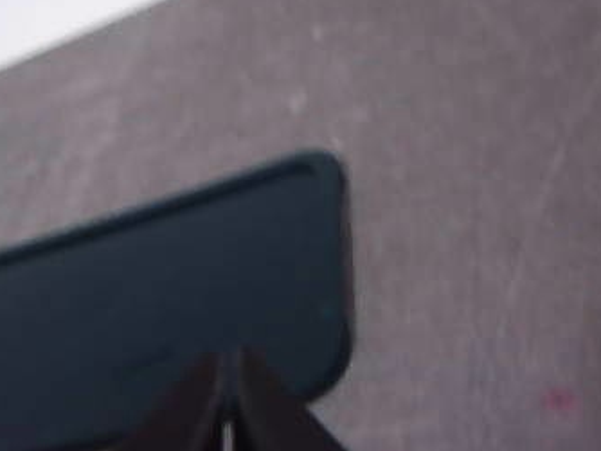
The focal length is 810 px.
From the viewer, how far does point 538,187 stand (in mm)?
370

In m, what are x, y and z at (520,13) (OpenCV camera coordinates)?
(0.126, -0.123, 0.478)

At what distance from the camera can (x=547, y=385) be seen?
0.298m

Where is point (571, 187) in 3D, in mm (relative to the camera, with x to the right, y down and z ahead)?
(115, -17, 362)

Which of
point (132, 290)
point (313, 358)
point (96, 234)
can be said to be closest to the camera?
point (313, 358)

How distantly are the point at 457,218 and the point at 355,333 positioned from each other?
0.240ft

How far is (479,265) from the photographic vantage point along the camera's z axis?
0.350m

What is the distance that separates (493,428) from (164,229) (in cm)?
22.1

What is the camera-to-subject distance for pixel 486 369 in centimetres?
31.2

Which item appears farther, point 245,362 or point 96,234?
point 96,234

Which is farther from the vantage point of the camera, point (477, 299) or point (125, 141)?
point (125, 141)

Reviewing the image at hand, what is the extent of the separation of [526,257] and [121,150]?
310 mm

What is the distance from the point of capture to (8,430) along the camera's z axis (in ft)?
1.242

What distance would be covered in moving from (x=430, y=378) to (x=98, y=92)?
0.429 meters

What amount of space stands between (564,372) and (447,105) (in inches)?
7.27

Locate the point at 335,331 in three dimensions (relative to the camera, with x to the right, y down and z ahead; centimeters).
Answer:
(1.4, 4.4, 34.2)

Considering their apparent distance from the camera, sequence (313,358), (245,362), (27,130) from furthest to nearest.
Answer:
(27,130) → (313,358) → (245,362)

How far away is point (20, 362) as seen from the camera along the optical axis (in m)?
0.412

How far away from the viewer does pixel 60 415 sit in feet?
1.214

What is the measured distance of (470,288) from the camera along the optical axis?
343 mm

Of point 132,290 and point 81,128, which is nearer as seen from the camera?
point 132,290

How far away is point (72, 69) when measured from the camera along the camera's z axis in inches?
28.07

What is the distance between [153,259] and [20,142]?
0.878ft
